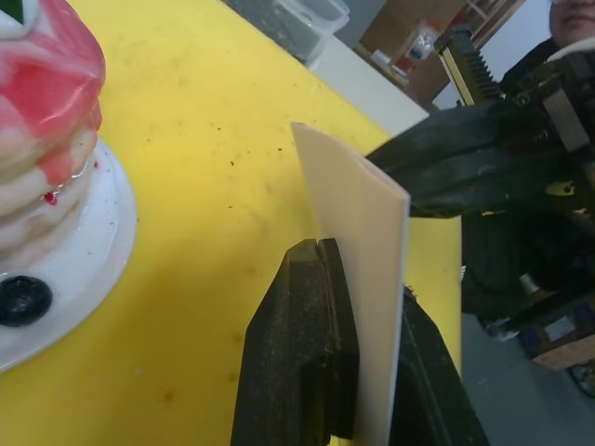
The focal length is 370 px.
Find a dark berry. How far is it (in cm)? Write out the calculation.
Location: (25, 296)
Opposite edges: (26, 276), (26, 324)
Apparent span = 324 − 276 = 48 px
Real span ≈ 1.3 cm
Depth = focal length × real span ÷ apparent span = 370 × 1.3 ÷ 48 = 10.0 cm
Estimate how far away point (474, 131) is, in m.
0.111
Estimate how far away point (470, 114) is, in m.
0.114
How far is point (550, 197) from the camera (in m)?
0.134
